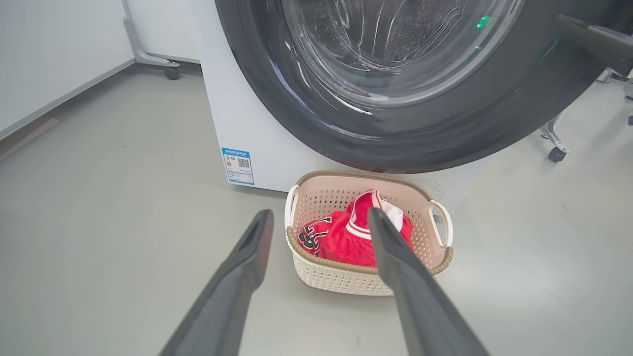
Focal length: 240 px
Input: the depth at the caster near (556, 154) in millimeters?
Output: approximately 933mm
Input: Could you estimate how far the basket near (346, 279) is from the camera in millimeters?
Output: approximately 394mm
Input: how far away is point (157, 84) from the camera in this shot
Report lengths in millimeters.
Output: approximately 940mm
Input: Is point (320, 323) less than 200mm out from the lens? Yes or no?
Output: no
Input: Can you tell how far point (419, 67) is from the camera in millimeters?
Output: approximately 362mm
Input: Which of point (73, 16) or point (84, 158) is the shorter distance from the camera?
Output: point (84, 158)
